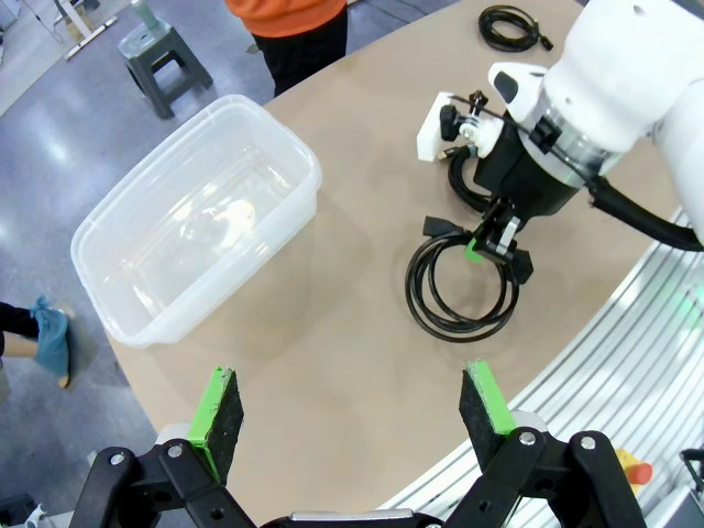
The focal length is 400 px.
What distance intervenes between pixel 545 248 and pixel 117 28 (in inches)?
122.98

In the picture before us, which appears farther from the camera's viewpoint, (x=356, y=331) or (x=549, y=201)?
(x=356, y=331)

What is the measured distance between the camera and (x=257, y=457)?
47.2 cm

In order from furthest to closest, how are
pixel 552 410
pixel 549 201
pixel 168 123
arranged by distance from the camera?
1. pixel 168 123
2. pixel 552 410
3. pixel 549 201

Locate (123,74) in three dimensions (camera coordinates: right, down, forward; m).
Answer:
(-1.399, -1.224, 1.976)

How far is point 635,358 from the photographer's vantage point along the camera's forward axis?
59.0cm

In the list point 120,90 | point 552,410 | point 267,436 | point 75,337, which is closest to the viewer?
point 267,436

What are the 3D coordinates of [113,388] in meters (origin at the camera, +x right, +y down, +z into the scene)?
(-0.980, 0.484, 1.408)

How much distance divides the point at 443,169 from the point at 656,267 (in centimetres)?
49.8

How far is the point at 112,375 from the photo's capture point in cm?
142.5

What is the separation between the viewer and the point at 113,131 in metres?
1.828

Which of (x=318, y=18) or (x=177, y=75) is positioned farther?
(x=177, y=75)

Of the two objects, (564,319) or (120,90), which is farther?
(120,90)

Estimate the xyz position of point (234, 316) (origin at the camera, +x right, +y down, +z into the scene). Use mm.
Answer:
(-158, 61, 532)

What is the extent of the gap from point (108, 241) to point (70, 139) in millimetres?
2017

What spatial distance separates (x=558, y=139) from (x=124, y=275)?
0.583m

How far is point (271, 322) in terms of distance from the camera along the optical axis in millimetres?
525

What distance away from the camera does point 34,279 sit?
63.46 inches

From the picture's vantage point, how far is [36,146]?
189.3 cm

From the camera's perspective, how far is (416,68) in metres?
0.638

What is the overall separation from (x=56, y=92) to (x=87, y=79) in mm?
296

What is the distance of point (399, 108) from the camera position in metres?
0.612

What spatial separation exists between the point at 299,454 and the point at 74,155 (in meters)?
2.207
